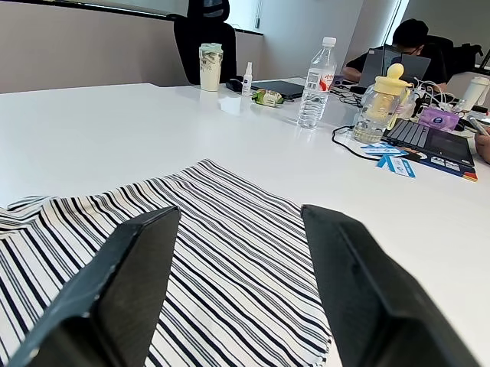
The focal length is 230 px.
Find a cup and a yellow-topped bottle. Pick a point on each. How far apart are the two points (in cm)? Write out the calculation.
Cup: pixel (209, 68), depth ≈ 88.6 cm
Yellow-topped bottle: pixel (378, 106), depth ≈ 61.7 cm
Offset in the image plane ≈ 54.9 cm
Depth offset = 88.6 - 61.7 = 26.9 cm
Distance = √(offset in the image plane² + depth offset²) = √(54.9² + 26.9²) = 61.1 cm
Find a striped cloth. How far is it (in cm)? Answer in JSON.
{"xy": [229, 290], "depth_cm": 22.2}
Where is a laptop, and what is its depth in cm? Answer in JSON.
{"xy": [429, 141], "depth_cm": 74.2}
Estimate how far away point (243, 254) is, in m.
0.261
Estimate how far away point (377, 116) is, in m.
0.627
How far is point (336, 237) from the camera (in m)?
0.071
